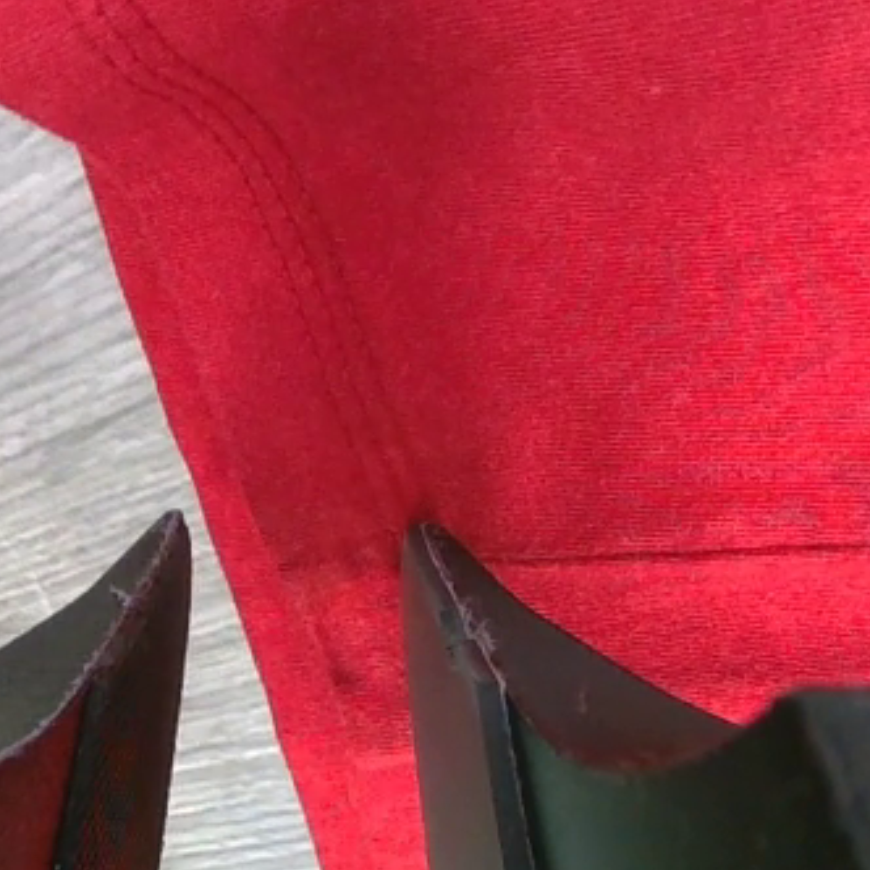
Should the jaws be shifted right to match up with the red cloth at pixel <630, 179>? yes
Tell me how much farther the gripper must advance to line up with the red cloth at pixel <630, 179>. 1.7 centimetres
